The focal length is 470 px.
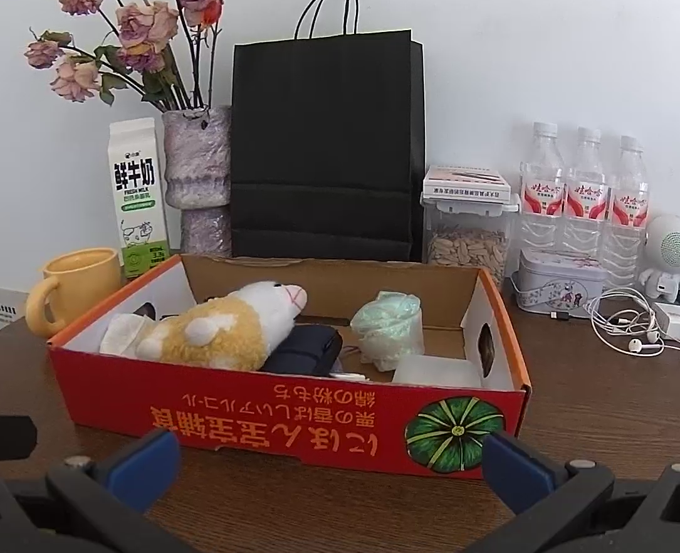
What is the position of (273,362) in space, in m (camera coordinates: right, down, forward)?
(-0.048, 0.062, 0.331)

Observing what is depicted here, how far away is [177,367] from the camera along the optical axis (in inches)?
10.67

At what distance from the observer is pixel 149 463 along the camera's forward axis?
10.1cm

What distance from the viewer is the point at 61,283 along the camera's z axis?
1.478 feet

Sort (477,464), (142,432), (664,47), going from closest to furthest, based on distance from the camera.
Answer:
1. (477,464)
2. (142,432)
3. (664,47)

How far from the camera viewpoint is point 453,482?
269 millimetres

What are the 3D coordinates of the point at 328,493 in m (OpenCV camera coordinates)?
(-0.007, 0.132, 0.263)

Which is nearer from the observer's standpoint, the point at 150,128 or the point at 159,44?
the point at 159,44

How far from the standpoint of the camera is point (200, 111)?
1.991 feet

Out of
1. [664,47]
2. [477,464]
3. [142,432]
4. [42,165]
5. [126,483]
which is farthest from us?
[42,165]

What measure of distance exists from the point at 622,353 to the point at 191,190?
596 millimetres

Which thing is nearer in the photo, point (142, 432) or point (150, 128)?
point (142, 432)

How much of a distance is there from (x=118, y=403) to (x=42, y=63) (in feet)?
2.108

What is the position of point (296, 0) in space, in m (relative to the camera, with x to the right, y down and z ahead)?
(-0.065, -0.431, 0.631)

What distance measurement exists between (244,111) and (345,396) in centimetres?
47.5

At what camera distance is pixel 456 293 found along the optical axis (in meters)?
0.466

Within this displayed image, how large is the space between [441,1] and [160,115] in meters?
0.520

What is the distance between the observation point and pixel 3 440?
13.3cm

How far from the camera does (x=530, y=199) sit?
1.890 feet

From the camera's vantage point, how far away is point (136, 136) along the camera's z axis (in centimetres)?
61.9

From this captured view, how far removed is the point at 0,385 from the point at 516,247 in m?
0.638

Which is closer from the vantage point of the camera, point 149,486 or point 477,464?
point 149,486

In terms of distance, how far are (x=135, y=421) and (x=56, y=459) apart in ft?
0.233
